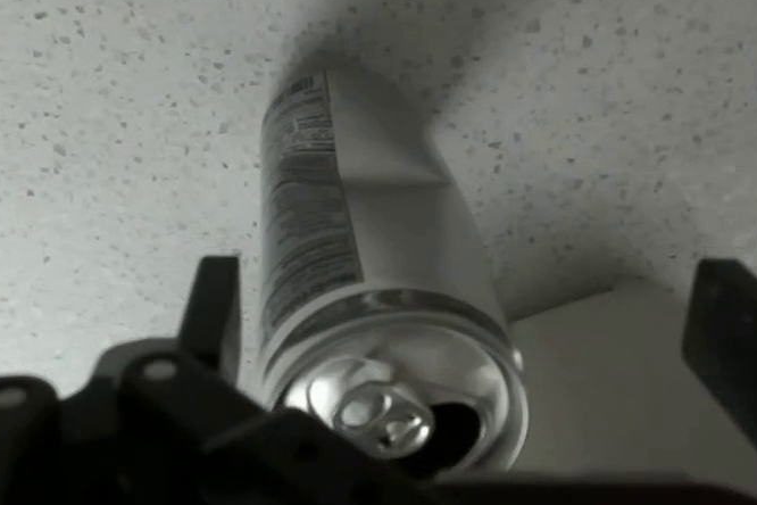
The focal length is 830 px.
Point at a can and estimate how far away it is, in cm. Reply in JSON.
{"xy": [387, 352], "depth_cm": 16.6}
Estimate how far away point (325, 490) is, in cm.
8.6
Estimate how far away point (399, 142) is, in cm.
24.4
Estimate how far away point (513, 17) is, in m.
0.288
